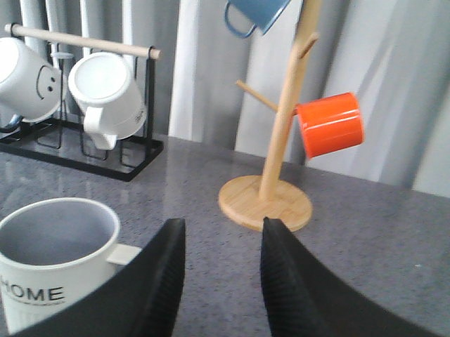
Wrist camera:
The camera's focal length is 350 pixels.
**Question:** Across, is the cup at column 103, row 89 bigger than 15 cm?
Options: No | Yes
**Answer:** No

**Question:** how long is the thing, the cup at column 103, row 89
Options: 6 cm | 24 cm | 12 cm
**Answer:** 12 cm

